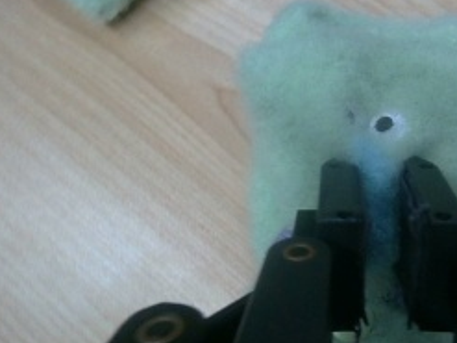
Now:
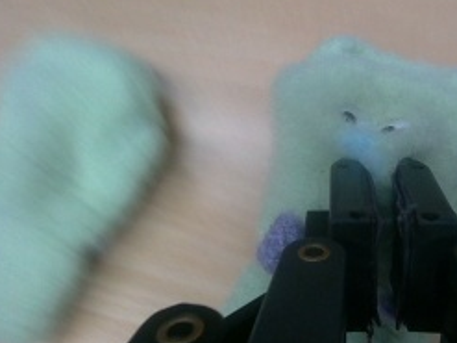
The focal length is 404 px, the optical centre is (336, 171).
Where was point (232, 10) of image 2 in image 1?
out of view
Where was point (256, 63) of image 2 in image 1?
out of view
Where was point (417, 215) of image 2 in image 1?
on the gripper
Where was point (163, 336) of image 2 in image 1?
on the gripper
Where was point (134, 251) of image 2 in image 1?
out of view
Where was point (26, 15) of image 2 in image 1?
out of view
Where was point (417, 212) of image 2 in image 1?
on the gripper
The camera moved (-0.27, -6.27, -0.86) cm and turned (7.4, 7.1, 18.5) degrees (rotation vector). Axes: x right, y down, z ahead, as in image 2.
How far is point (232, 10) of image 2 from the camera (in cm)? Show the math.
Same point in image 1: out of view, so can't triangulate
Estimated depth ≈ 20.0 cm
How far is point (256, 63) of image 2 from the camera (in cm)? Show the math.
Same point in image 1: out of view, so can't triangulate
Estimated depth ≈ 18.6 cm
